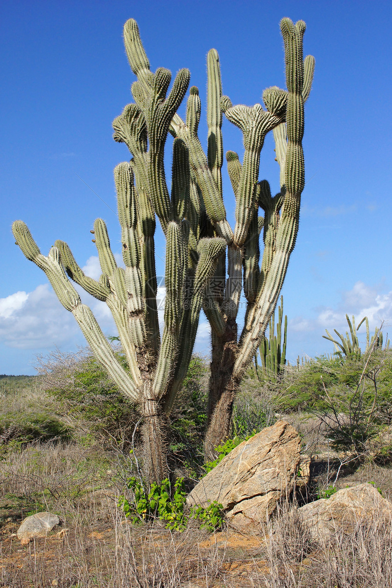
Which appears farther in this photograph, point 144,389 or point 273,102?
point 273,102

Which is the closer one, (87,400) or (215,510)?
(215,510)

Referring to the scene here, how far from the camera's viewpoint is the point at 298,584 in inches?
107

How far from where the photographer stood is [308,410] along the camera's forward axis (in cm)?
838

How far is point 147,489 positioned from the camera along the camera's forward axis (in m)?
4.51

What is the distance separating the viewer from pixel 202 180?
560 cm

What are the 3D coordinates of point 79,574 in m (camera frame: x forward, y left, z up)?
(2.92, 0.82, -1.98)

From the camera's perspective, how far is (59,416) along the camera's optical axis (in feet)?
29.0

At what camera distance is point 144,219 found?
4969mm

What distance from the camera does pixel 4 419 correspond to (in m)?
7.76

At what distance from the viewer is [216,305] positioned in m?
5.29

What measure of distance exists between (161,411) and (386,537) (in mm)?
2484

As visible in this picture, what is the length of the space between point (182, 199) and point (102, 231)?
141 centimetres

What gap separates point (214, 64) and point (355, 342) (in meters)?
8.67

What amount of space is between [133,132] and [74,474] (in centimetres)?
457

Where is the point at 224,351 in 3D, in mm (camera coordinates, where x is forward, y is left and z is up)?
(5453, -382, -761)

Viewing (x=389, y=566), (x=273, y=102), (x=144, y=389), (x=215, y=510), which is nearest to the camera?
(x=389, y=566)

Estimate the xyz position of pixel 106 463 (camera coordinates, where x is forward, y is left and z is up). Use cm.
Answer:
(621, 135, -255)

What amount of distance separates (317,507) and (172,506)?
1467 millimetres

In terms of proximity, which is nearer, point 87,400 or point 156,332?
point 156,332

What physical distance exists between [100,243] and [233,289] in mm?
1964

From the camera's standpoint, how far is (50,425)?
27.4 ft

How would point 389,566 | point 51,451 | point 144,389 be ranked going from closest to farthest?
point 389,566
point 144,389
point 51,451
